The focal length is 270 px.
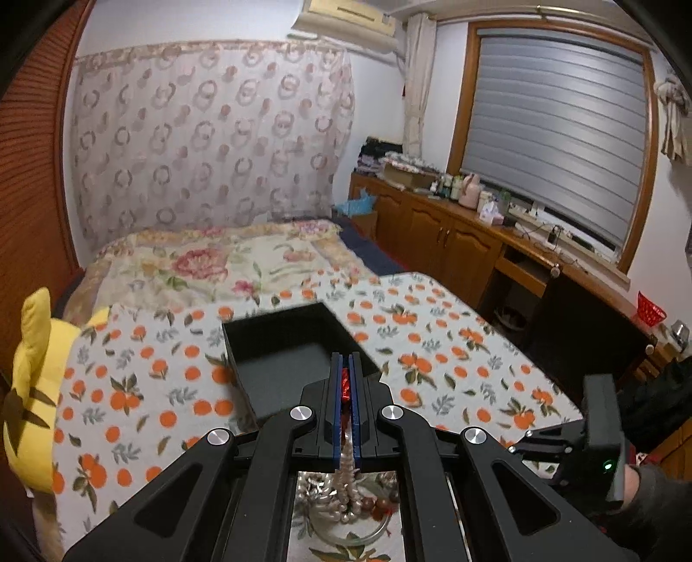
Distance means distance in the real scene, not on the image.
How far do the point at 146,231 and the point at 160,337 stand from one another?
1190mm

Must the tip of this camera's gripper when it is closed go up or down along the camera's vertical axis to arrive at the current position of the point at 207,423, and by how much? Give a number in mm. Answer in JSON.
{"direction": "down", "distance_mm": 95}

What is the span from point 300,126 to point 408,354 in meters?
2.033

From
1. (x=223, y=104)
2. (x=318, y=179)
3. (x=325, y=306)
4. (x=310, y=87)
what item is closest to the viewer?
(x=325, y=306)

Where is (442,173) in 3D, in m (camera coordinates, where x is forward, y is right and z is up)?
(1.808, 0.741, 0.932)

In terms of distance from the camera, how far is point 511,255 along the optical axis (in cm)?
123.5

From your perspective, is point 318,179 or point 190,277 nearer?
point 190,277

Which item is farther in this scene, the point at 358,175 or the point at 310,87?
the point at 358,175

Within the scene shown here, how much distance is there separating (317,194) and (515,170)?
1599mm

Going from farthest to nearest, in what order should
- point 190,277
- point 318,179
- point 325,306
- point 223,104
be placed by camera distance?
point 318,179 → point 223,104 → point 190,277 → point 325,306

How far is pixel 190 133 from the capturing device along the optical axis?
4.570ft

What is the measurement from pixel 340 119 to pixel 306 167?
1.671ft

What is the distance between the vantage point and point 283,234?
1.351 metres

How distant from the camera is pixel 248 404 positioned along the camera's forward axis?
0.215 meters

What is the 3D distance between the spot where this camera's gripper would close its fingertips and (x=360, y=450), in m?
0.063

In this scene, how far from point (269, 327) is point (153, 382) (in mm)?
161

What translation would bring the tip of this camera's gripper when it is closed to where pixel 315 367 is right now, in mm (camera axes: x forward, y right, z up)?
(182, -36, -53)

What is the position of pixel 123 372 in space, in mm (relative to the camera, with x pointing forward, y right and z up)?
(233, -276, -96)

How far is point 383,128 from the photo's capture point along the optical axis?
6.823 feet

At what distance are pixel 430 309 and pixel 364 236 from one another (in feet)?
3.474

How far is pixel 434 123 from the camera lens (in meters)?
1.791

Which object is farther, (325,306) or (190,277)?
(190,277)

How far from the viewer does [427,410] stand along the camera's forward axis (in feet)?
0.923

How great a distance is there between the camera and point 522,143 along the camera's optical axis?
1298 mm

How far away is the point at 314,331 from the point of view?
340mm

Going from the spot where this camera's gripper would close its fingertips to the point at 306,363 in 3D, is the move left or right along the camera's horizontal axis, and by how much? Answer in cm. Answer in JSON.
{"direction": "left", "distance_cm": 4.7}

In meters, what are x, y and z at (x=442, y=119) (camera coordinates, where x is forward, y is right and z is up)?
(1.723, 0.784, 1.429)
